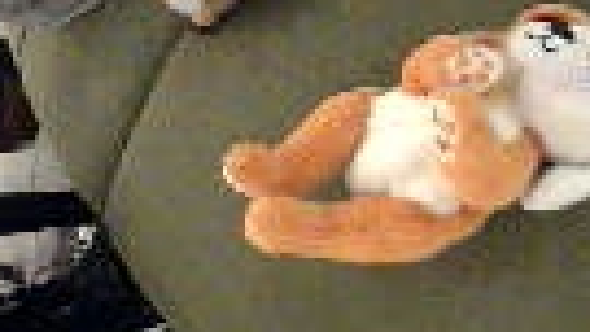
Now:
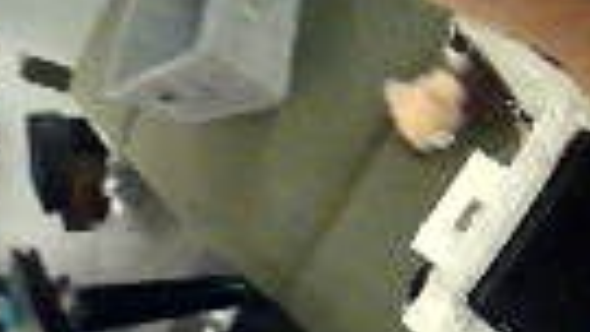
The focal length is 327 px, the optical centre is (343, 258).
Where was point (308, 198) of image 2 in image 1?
[116, 96]
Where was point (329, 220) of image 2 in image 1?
[131, 119]
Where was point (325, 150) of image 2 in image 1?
[136, 40]
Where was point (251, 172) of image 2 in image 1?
[83, 73]
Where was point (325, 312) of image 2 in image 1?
[126, 227]
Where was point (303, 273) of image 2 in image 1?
[111, 181]
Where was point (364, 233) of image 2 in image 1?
[154, 132]
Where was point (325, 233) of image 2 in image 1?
[127, 135]
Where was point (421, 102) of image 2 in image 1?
out of view
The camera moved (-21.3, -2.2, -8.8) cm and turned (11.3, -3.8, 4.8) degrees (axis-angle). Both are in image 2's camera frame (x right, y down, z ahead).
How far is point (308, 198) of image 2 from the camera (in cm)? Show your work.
Same point in image 1: (116, 96)
Lens distortion: too large to triangulate
Depth ≈ 45.5 cm
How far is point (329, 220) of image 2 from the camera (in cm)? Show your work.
Same point in image 1: (131, 119)
Lens distortion: too large to triangulate
Depth ≈ 44.6 cm
